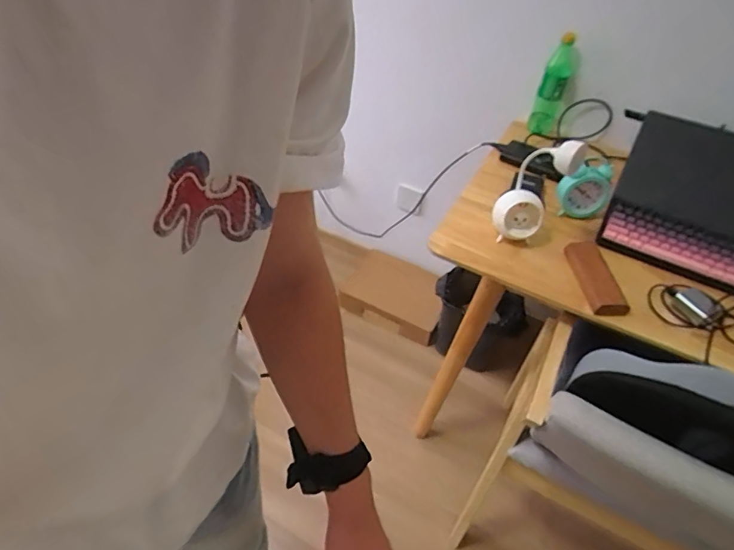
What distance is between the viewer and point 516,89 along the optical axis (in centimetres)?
122.7

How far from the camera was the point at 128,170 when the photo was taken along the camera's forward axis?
0.19 m

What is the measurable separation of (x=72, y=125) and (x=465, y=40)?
133.4 centimetres

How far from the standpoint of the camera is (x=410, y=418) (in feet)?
4.97

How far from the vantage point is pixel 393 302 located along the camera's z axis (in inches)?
69.75

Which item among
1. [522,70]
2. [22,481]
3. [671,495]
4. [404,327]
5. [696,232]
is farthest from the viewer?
[404,327]

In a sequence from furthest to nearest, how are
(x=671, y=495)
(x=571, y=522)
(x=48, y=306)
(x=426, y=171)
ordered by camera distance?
(x=426, y=171) > (x=571, y=522) > (x=671, y=495) > (x=48, y=306)

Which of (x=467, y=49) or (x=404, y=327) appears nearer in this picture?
(x=467, y=49)

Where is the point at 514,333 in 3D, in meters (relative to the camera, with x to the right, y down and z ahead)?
(0.432, 0.172, 1.396)

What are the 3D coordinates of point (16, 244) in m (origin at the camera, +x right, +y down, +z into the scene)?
(-0.126, -0.011, 0.171)

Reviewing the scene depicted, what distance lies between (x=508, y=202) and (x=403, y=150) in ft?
2.55

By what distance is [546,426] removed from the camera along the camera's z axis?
0.77m

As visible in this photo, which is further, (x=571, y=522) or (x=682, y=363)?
(x=571, y=522)

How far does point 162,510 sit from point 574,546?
1.26 m

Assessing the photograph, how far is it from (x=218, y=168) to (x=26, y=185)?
85mm

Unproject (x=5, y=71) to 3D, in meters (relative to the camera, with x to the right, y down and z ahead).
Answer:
(-0.114, -0.064, 0.151)

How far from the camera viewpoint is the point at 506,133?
1308 millimetres

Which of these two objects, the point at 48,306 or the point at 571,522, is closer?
the point at 48,306

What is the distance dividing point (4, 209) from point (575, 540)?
4.976 feet

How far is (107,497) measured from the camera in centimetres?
33.5

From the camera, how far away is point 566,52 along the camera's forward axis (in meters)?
1.08

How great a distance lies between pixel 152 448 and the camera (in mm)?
317

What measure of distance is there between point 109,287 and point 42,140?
0.07 meters
